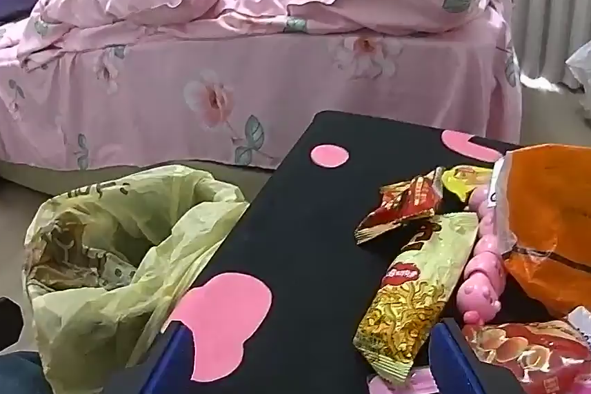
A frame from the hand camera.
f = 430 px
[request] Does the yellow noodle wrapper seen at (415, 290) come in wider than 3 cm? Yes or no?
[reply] yes
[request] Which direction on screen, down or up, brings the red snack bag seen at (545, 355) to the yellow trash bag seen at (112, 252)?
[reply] up
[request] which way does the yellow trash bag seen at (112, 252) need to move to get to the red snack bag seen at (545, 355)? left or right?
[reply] right
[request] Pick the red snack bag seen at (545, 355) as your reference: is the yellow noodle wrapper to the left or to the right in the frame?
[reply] left
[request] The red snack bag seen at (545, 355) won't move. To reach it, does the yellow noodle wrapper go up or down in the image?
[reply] down
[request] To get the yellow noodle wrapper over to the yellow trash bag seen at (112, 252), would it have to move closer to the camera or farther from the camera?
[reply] farther
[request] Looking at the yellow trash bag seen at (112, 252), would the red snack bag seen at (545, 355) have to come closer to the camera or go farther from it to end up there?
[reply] farther
